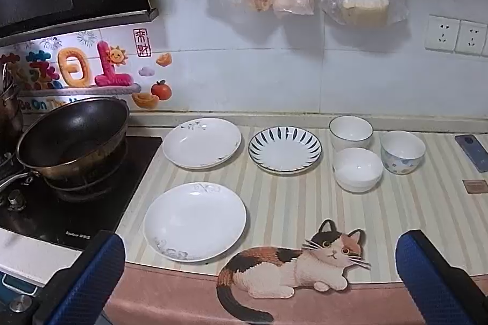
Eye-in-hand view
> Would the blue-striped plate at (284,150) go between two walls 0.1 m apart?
no
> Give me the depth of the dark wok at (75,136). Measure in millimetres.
793 mm
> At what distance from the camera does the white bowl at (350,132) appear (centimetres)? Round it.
84 cm
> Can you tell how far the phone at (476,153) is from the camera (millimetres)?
784 mm
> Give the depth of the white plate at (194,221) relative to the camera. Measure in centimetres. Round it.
67 cm
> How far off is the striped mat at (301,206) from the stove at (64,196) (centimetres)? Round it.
57 cm
